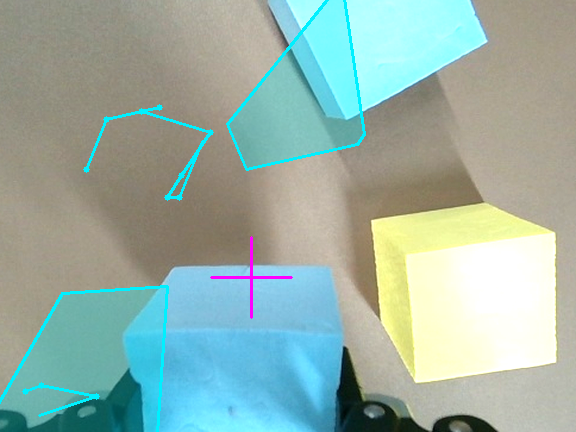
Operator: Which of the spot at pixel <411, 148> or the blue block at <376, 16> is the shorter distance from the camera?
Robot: Going with the blue block at <376, 16>.
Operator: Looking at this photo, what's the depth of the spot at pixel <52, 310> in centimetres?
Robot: It's about 24.8 centimetres away.
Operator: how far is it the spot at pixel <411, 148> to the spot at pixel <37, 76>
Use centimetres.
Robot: Estimated: 19.0 centimetres.
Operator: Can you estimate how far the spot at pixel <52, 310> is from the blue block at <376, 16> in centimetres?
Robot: Looks like 21.9 centimetres.
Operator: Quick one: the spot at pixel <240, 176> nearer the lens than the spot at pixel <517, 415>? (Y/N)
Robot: Y
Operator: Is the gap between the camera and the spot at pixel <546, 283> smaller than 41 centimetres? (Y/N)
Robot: Y
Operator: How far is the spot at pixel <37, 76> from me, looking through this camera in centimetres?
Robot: Close to 22.0 centimetres.
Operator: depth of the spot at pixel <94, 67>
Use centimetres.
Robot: Somewhere near 22.1 centimetres.
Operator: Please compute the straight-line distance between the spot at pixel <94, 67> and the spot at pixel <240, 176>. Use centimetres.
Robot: About 8.9 centimetres apart.
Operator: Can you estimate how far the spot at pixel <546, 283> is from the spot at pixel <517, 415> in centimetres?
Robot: 12.9 centimetres or so.
